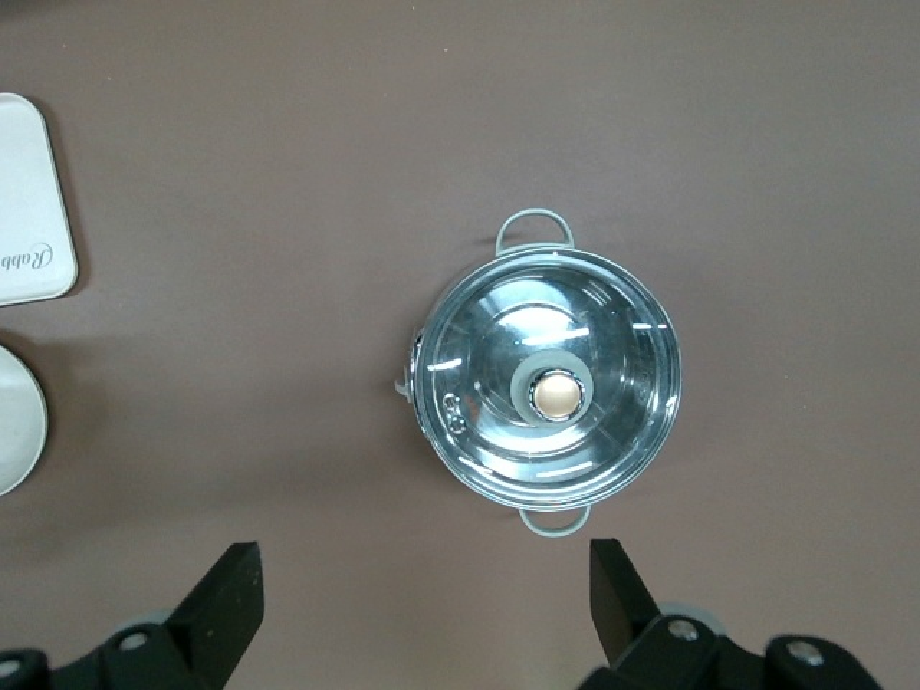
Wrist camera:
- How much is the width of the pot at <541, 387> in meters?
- About 0.241m
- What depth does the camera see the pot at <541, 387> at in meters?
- About 0.447m
